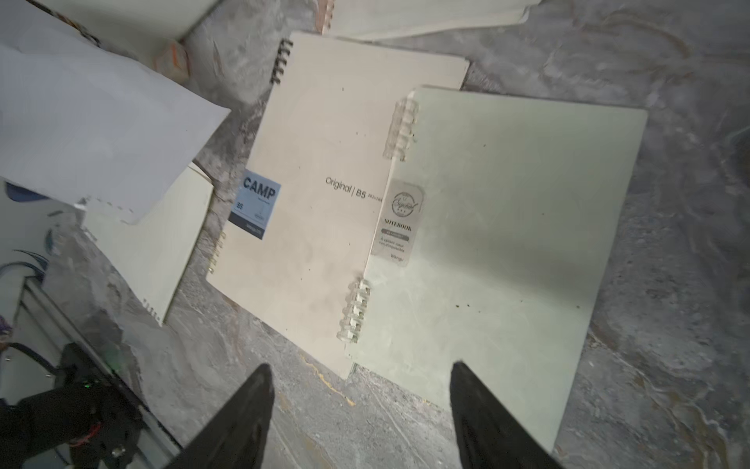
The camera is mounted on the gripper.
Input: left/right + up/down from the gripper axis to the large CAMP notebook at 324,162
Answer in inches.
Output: 1.6 inches left, then 1.2 inches up.
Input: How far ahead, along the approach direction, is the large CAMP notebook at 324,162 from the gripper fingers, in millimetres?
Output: 191 millimetres.
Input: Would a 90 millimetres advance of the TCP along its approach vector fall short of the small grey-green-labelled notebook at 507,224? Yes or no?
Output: Yes.
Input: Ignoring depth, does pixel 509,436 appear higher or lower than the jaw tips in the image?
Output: Lower.
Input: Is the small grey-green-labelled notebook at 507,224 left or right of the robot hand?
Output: Right.
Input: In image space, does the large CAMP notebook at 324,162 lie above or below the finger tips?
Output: Above.
